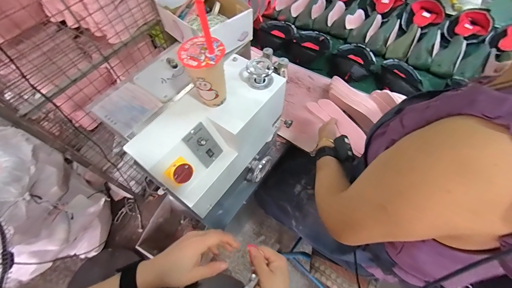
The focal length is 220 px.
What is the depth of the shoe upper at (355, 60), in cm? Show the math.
Opposite edges: (329, 62), (376, 62)
Real size: about 21.1 cm
Size in the image = 376 - 329 = 47 px
Depth = focal length * real size / size in the image = 220 * 21.1 / 47 = 98.8 cm
